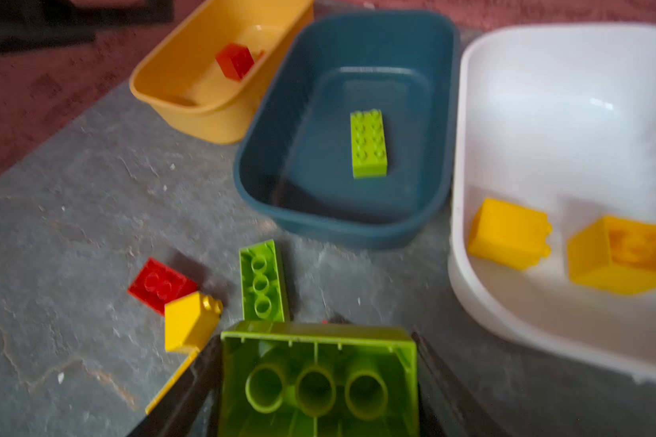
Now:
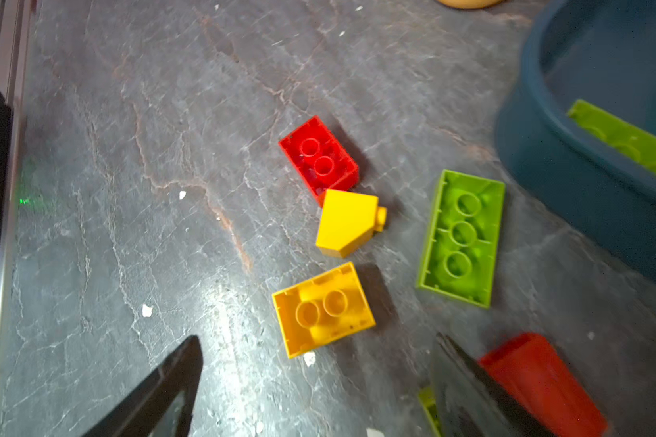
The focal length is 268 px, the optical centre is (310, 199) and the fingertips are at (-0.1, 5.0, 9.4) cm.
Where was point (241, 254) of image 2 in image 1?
[125, 395]
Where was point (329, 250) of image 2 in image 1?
[178, 347]
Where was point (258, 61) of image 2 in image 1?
[106, 234]
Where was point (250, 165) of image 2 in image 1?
[117, 317]
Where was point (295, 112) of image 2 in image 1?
[144, 258]
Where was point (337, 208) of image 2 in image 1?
[173, 314]
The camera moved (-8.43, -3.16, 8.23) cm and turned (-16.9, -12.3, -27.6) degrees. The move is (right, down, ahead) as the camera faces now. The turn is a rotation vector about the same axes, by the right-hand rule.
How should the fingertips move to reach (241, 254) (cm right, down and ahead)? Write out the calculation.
Match in image 1: (125, 395)
Lens distortion: small
Corrected for the turn = (125, 395) rotated by (16.9, 12.3, 27.6) degrees = (176, 211)
Disparity in x = 176 - 241 = -65 px
Pixels from centre = 176 - 310 = -134 px
Depth = (focal length · move right - pixels from centre · move ahead) / disparity = (268 · (-8.43) - (-134) · 8.23) / (-65) = (-2259.24 - (-1102.82)) / (-65) = -1156.42 / (-65) = 17.8 cm
Right of the camera ≈ -4.6 cm
Down from the camera ≈ 3.4 cm
From the fingertips = (right, down, depth) - fingertips = (-4.6, 3.4, 17.8) - (-0.1, 5.0, 9.4) = (-4.5, -1.6, 8.4) cm
Between the fingers? no
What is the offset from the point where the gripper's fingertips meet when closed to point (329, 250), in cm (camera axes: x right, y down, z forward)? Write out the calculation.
Match in image 1: (178, 347)
Lens distortion: small
Corrected for the turn = (178, 347) rotated by (16.9, 12.3, 27.6) degrees = (222, 199)
Disparity in x = 222 - 329 = -107 px
Pixels from centre = 222 - 310 = -88 px
Depth = (focal length · move right - pixels from centre · move ahead) / disparity = (268 · (-8.43) - (-88) · 8.23) / (-107) = (-2259.24 - (-724.24)) / (-107) = -1535 / (-107) = 14.3 cm
Right of the camera = (x - centre x) · depth / focal length = (329 - 310) · 14.3 / 268 = 1.0 cm
Down from the camera = (y - centre y) · depth / focal length = (250 - 199) · 14.3 / 268 = 2.7 cm
From the fingertips = (right, down, depth) - fingertips = (1.0, 2.7, 14.3) - (-0.1, 5.0, 9.4) = (1.1, -2.3, 4.9) cm
Between the fingers? no
